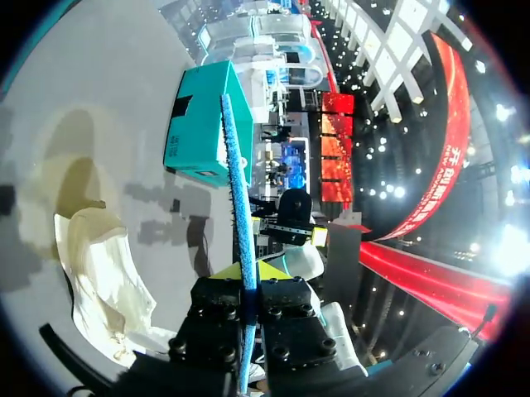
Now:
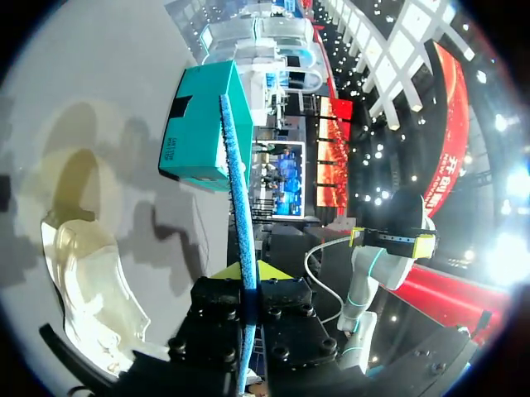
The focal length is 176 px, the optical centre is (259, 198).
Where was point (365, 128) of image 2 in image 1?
[368, 122]
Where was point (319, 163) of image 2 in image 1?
[323, 158]
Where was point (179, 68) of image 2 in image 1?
[178, 69]
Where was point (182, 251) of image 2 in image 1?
[187, 243]
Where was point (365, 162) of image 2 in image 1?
[369, 156]
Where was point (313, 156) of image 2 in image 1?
[317, 152]
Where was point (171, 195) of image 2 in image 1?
[175, 190]
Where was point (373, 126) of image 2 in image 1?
[375, 120]
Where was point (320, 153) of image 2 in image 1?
[323, 148]
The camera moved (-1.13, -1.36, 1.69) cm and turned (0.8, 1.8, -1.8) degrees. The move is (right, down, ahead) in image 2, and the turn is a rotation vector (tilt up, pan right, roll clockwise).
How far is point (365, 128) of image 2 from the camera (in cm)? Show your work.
Same point in image 1: (368, 122)
Lens distortion: too large to triangulate
Depth by eye ≈ 486.5 cm
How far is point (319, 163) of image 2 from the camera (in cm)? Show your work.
Same point in image 1: (323, 158)
Lens distortion: small
Corrected for the turn = (323, 158) rotated by (-0.8, -1.8, 1.8) degrees = (318, 163)
Disparity in x = 318 − 319 = -1 px, too small to triangulate
Depth by eye ≈ 569.8 cm
